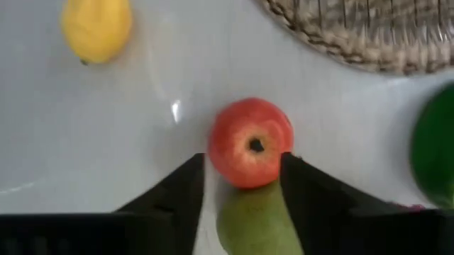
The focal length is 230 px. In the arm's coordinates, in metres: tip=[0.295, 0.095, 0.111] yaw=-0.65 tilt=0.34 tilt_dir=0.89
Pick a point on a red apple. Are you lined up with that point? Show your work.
Red apple: at (250, 142)
Going straight down, the gripper lands at: (237, 147)
Offset right in the picture ≈ 0.011 m
Offset up in the picture ≈ 0.003 m
Picture right, in the arm's axes = (cos(yaw), sin(yaw)) = (cos(-0.65), sin(-0.65)) = (0.796, -0.605)
Picture up, in the arm's axes = (-sin(yaw), cos(yaw)) = (0.605, 0.796)
Move = offset right × picture right + offset up × picture up = 0.011 × (0.796, -0.605) + 0.003 × (0.605, 0.796) = (0.011, -0.004) m
Target = tip + move = (0.295, 0.095) + (0.011, -0.004) = (0.306, 0.091) m
Length of the move = √(0.011² + (-0.004)²) = 0.012 m
Lined up (within 0.02 m)? 0.012 < 0.02, so yes
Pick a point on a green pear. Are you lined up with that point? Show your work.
Green pear: at (252, 223)
Going straight down, the gripper lands at: (237, 147)
Offset right in the picture ≈ 0.011 m
Offset up in the picture ≈ -0.054 m
Picture right, in the arm's axes = (cos(yaw), sin(yaw)) = (cos(-0.65), sin(-0.65)) = (0.796, -0.605)
Picture up, in the arm's axes = (-sin(yaw), cos(yaw)) = (0.605, 0.796)
Move = offset right × picture right + offset up × picture up = 0.011 × (0.796, -0.605) + (-0.054) × (0.605, 0.796) = (-0.024, -0.050) m
Target = tip + move = (0.295, 0.095) + (-0.024, -0.050) = (0.271, 0.045) m
Length of the move = √((-0.024)² + (-0.050)²) = 0.055 m
Lined up (within 0.02 m)? 0.055 ≥ 0.02, so no
